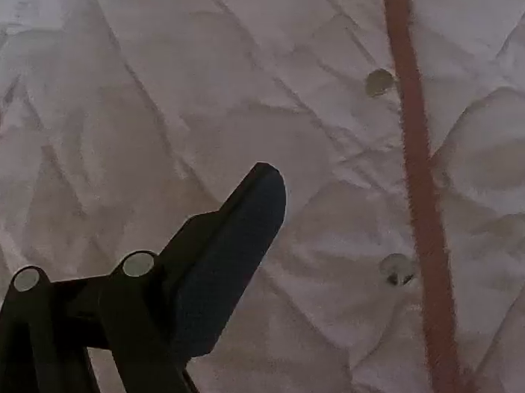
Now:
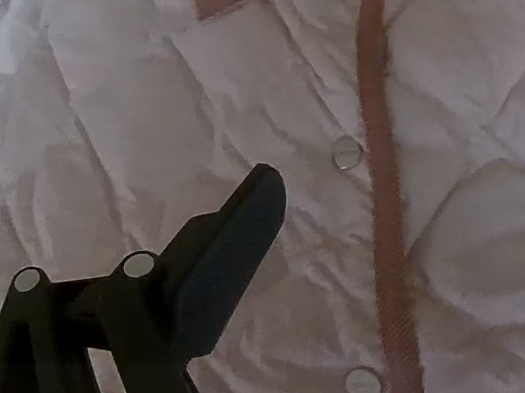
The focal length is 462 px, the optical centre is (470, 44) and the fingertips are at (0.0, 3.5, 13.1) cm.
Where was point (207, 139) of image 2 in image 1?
[256, 75]
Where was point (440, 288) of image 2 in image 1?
[460, 186]
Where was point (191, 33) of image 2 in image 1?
out of view
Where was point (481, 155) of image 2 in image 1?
[489, 84]
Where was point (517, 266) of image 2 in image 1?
[521, 166]
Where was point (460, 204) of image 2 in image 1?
[474, 120]
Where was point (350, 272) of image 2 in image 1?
[385, 173]
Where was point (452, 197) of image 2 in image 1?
[467, 115]
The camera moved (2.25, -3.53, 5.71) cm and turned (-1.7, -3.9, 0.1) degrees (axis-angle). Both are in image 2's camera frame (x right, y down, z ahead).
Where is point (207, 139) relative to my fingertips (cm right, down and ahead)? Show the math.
Match in image 1: (256, 75)
Lens distortion: too large to triangulate
Depth ~ 19.0 cm
Right of the camera ~ -12.5 cm
Down from the camera ~ 4.5 cm
From the fingertips = (right, down, depth) - fingertips = (-12.5, 4.5, 19.0) - (0.0, 3.5, 13.1) = (-12.5, 1.0, 5.9) cm
Between the fingers? no
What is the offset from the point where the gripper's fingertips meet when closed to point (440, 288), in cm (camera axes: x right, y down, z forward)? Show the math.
Match in image 1: (460, 186)
Lens distortion: too large to triangulate
Depth ~ 16.7 cm
Right of the camera ~ -1.2 cm
Down from the camera ~ 9.8 cm
From the fingertips = (right, down, depth) - fingertips = (-1.2, 9.8, 16.7) - (0.0, 3.5, 13.1) = (-1.2, 6.3, 3.6) cm
Between the fingers? no
